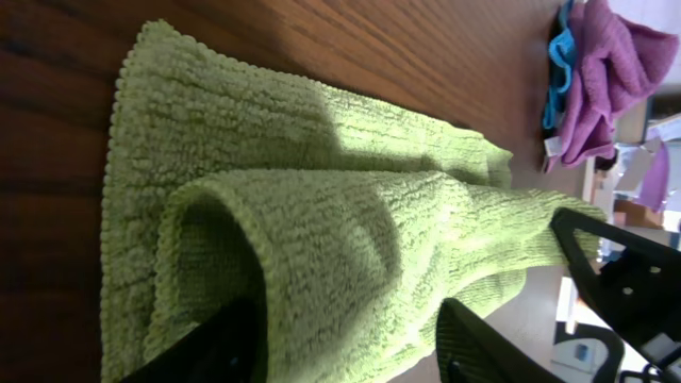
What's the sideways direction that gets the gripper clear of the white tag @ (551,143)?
Left.
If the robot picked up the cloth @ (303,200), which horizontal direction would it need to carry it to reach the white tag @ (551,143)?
Right.
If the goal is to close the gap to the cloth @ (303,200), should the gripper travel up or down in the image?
Up.
